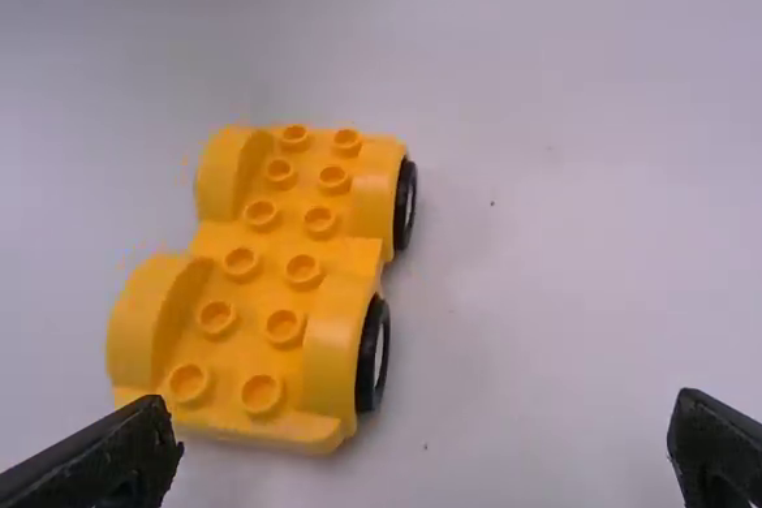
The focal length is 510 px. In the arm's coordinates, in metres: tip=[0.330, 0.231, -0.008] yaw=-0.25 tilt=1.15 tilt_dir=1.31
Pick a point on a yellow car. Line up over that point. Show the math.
Yellow car: at (270, 285)
Going straight down, the gripper lands at: (420, 470)
Offset right in the picture ≈ -0.037 m
Offset up in the picture ≈ 0.037 m
Picture right, in the arm's axes = (cos(yaw), sin(yaw)) = (cos(-0.25), sin(-0.25)) = (0.969, -0.247)
Picture up, in the arm's axes = (-sin(yaw), cos(yaw)) = (0.247, 0.969)
Move = offset right × picture right + offset up × picture up = -0.037 × (0.969, -0.247) + 0.037 × (0.247, 0.969) = (-0.027, 0.045) m
Goal = tip + move = (0.330, 0.231) + (-0.027, 0.045) = (0.303, 0.276) m
Length of the move = √((-0.027)² + 0.045²) = 0.052 m
Already lined up (within 0.02 m)? 0.052 ≥ 0.02, so no
